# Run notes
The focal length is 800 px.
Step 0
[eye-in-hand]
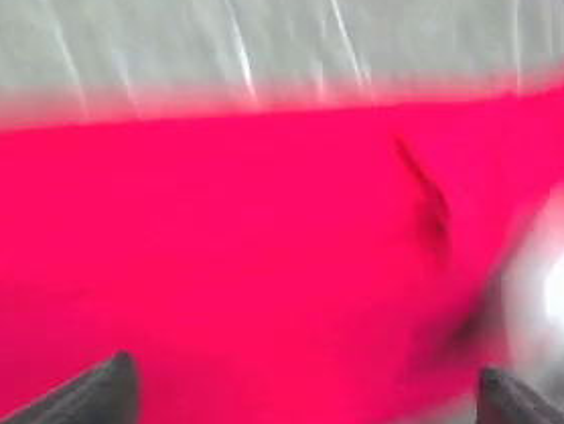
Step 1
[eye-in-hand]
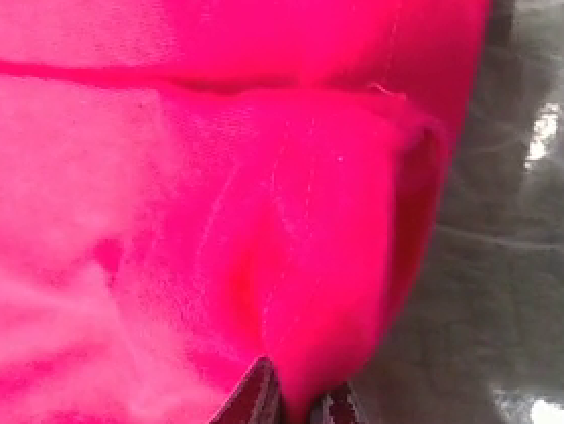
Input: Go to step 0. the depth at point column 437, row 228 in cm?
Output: Judging by eye, point column 437, row 228 is 57.4 centimeters from the camera.
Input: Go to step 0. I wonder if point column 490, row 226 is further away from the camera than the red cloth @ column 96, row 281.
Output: Yep
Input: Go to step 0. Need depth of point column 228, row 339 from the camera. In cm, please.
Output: Point column 228, row 339 has a depth from the camera of 45.6 centimeters.
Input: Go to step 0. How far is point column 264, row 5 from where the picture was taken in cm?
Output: The camera depth at point column 264, row 5 is 60.1 centimeters.
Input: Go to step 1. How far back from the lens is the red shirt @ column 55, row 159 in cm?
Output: Seen from the camera, the red shirt @ column 55, row 159 lies at a depth of 18.8 centimeters.
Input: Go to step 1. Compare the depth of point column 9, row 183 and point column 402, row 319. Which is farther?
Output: Of point column 9, row 183 and point column 402, row 319, the one farther from the camera is point column 9, row 183.
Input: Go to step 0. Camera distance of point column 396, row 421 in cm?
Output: The distance from the camera to point column 396, row 421 is 48.4 centimeters.
